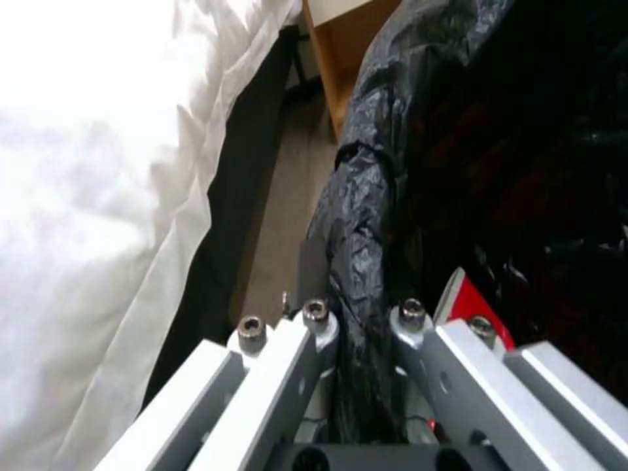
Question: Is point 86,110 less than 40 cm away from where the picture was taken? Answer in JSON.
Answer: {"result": true}

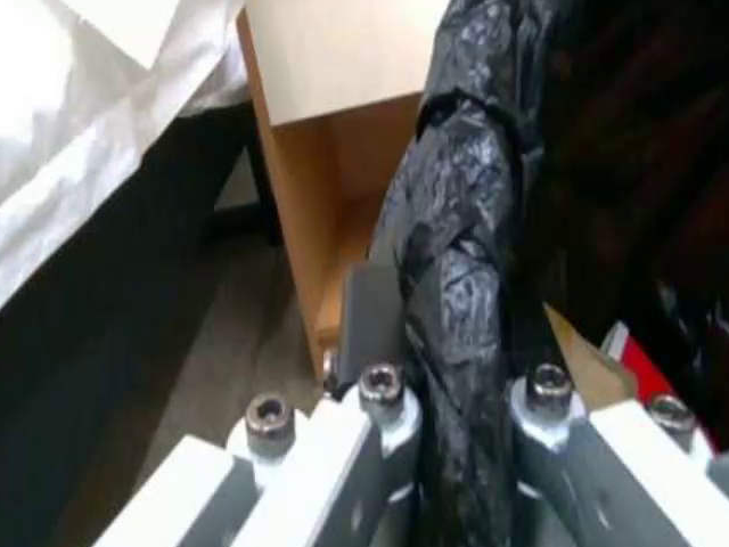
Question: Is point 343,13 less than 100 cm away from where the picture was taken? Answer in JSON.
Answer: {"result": true}

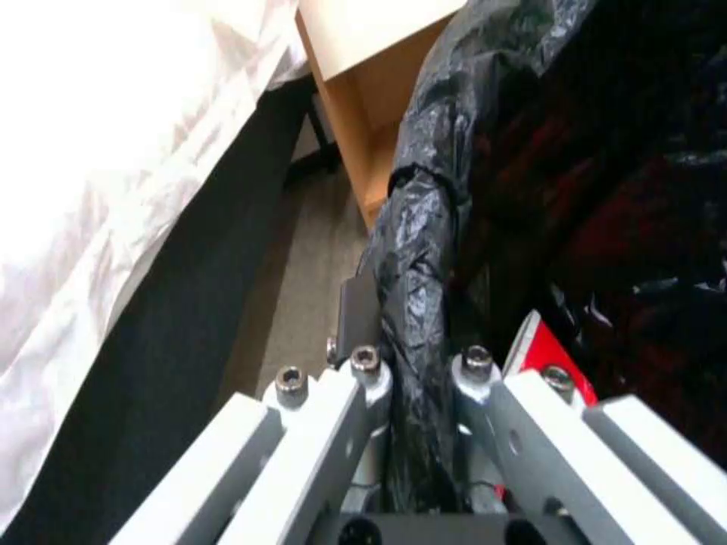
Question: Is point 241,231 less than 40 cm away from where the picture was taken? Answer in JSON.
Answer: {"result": false}

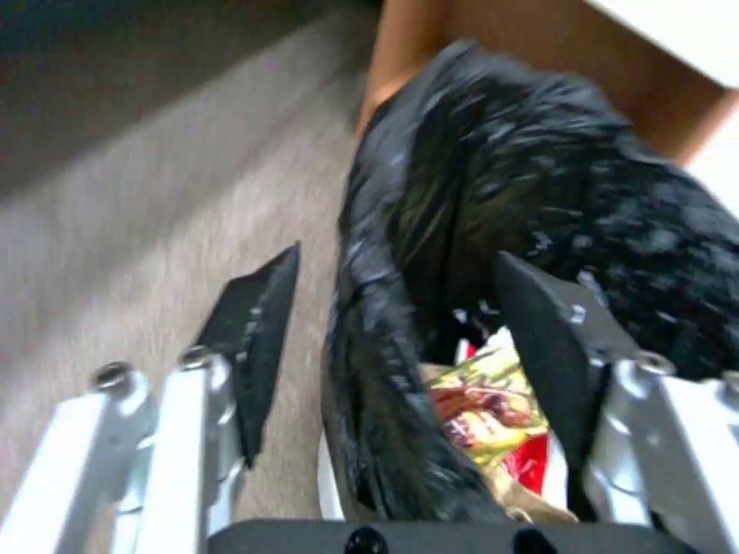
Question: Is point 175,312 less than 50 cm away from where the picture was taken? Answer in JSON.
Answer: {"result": true}

